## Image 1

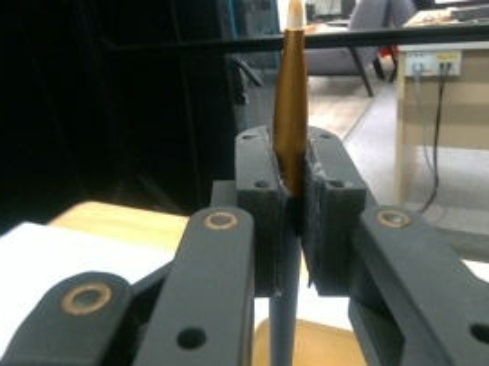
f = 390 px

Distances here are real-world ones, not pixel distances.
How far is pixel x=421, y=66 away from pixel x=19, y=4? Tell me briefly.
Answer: Around 1304 mm.
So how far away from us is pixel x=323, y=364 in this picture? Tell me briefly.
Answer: Estimated at 224 mm.
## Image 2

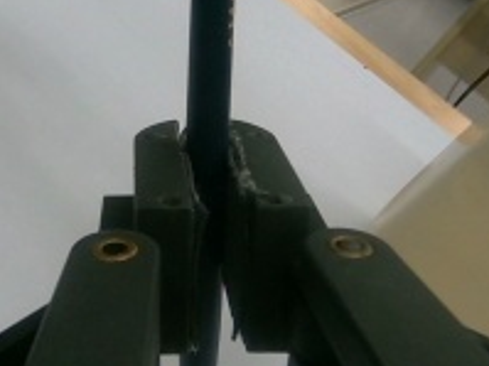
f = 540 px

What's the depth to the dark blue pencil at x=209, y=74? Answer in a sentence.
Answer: The dark blue pencil at x=209, y=74 sits about 90 mm away.
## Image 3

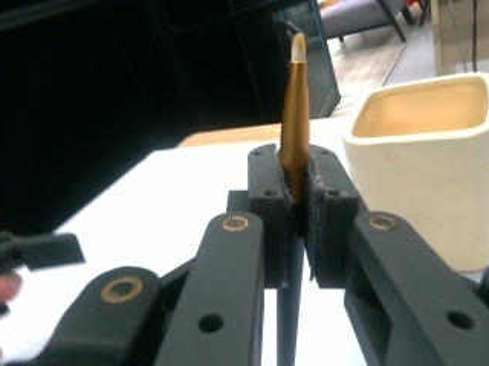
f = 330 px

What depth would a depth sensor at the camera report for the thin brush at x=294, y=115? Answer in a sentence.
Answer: I'd estimate 96 mm.
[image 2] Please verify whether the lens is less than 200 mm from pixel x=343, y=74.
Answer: nope
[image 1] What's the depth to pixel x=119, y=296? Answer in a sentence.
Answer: I'd estimate 61 mm.
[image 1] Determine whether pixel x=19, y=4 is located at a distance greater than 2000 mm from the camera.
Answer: nope
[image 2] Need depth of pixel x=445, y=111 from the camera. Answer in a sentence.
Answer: That's 478 mm.
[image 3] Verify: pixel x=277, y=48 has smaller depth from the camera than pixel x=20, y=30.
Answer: nope
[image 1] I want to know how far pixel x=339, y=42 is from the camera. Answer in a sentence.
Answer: It's about 1003 mm away.
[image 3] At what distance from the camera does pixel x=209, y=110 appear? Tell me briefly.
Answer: 1545 mm.
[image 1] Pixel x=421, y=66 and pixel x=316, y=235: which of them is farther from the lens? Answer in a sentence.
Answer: Pixel x=421, y=66 is further.
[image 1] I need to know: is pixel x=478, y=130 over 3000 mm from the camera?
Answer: nope
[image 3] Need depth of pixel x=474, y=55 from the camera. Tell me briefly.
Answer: Depth: 1231 mm.
